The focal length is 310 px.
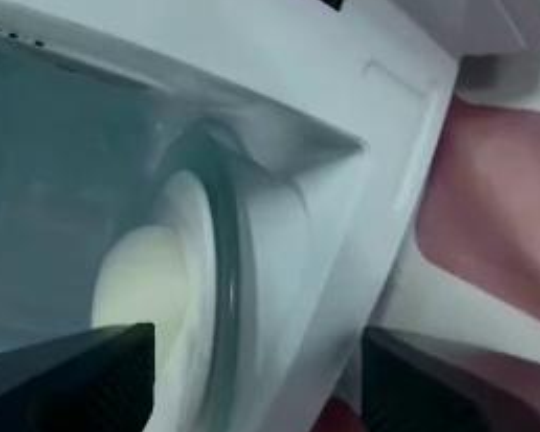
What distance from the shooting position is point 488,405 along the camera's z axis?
0.047m

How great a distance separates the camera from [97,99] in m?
0.253

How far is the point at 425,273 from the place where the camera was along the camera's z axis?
113mm

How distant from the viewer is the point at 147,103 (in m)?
0.275

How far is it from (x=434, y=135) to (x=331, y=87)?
46 millimetres

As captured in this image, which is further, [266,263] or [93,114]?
[93,114]

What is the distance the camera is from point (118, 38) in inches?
1.84

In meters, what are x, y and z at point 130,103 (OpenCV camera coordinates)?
(-0.132, -0.104, 0.270)

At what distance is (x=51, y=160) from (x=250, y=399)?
0.269m

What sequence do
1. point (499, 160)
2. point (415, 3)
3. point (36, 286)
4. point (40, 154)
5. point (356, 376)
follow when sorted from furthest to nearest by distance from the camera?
1. point (36, 286)
2. point (40, 154)
3. point (356, 376)
4. point (499, 160)
5. point (415, 3)

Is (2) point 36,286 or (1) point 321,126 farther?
(2) point 36,286

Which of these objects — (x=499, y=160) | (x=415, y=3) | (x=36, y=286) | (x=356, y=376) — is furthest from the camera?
(x=36, y=286)

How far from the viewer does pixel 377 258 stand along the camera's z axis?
0.099m

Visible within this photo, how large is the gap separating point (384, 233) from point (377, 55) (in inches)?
2.09

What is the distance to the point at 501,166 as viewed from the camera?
9.4cm

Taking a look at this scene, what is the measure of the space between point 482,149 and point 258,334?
10.3 cm

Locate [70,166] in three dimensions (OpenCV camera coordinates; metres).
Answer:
(-0.189, -0.043, 0.264)

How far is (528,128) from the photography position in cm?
8.6

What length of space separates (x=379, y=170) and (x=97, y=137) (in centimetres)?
27.2

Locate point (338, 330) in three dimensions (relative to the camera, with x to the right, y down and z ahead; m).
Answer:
(0.022, 0.038, 0.102)

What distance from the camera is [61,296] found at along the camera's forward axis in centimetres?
30.0

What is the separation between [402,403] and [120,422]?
7.1 cm

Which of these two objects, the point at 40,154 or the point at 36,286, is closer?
the point at 40,154
